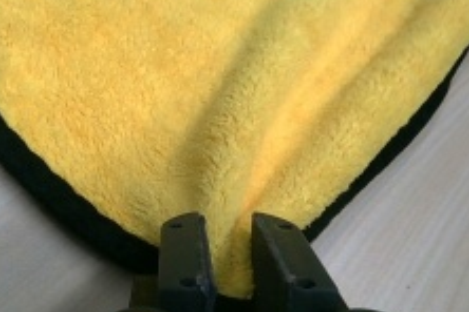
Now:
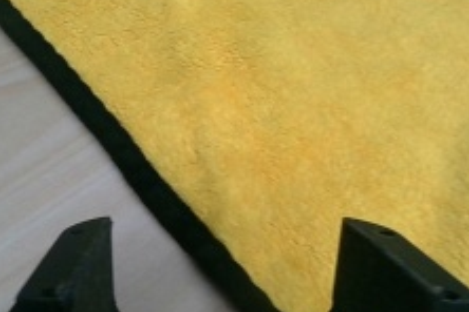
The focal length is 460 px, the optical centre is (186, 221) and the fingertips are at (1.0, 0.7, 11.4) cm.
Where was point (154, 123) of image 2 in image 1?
out of view
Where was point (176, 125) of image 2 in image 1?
out of view
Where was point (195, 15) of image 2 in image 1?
out of view
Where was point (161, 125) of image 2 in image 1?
out of view
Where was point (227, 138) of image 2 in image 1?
[12, 7]
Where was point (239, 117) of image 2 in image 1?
out of view
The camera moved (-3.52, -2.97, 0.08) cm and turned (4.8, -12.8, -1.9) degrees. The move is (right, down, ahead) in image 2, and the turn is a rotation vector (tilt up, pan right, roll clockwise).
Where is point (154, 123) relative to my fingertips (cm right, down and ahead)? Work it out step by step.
Same point in image 1: out of view, so can't triangulate
Depth by eye ≈ 17.2 cm
Right of the camera = (x - centre x) * depth / focal length = (154 - 186) * 17.2 / 460 = -1.2 cm
Down from the camera = (y - centre y) * depth / focal length = (123 - 221) * 17.2 / 460 = -3.7 cm
From the fingertips = (right, down, depth) - fingertips = (-1.2, -3.7, 17.2) - (1.0, 0.7, 11.4) = (-2.2, -4.4, 5.8) cm
Is that point where the fingertips would close? no
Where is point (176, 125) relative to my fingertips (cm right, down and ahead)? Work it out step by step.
Same point in image 1: out of view, so can't triangulate
Depth by eye ≈ 17.1 cm
Right of the camera = (x - centre x) * depth / focal length = (176 - 186) * 17.1 / 460 = -0.4 cm
Down from the camera = (y - centre y) * depth / focal length = (125 - 221) * 17.1 / 460 = -3.6 cm
From the fingertips = (right, down, depth) - fingertips = (-0.4, -3.6, 17.1) - (1.0, 0.7, 11.4) = (-1.4, -4.3, 5.7) cm
Is that point where the fingertips would close? no
